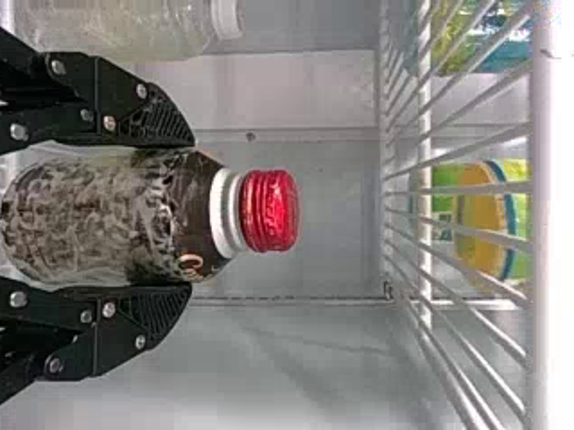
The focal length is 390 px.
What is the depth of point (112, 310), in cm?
12.8
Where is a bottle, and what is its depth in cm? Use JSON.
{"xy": [142, 219], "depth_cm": 16.1}
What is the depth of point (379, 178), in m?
0.440
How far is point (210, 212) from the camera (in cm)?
16.6
